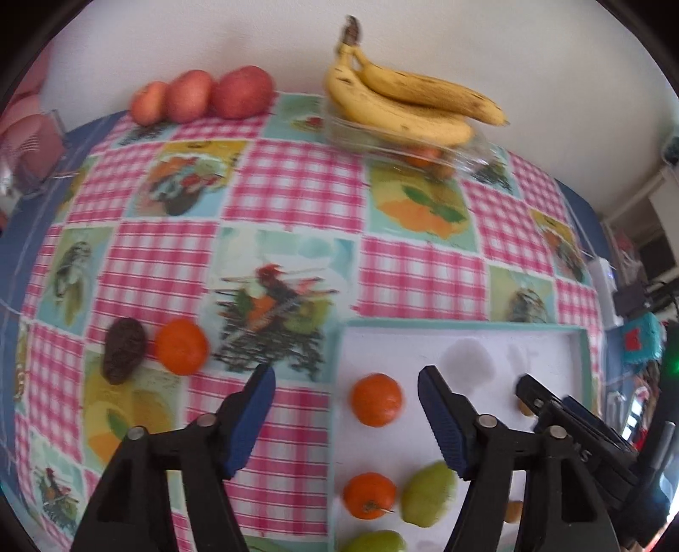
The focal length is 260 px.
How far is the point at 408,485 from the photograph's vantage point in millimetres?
142

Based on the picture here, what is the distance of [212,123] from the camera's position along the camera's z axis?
247mm

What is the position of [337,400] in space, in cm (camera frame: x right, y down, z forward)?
(-0.4, 7.1, 17.2)

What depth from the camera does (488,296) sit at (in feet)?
0.721

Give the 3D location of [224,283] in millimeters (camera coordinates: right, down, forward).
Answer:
(-93, -12, 187)

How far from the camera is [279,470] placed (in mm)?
152

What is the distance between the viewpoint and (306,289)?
0.197 meters

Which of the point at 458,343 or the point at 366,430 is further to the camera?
the point at 458,343

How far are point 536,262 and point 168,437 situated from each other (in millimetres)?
348

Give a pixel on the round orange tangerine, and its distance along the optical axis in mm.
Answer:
(181,346), 141 mm

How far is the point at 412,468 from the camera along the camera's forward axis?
0.535ft

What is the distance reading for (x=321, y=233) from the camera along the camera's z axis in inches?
8.27

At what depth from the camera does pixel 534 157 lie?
333 mm

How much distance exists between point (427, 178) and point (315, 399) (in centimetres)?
24.9

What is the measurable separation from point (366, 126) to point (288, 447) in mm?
262

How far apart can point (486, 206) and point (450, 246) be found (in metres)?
0.097

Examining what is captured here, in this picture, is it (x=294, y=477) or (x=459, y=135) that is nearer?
(x=294, y=477)
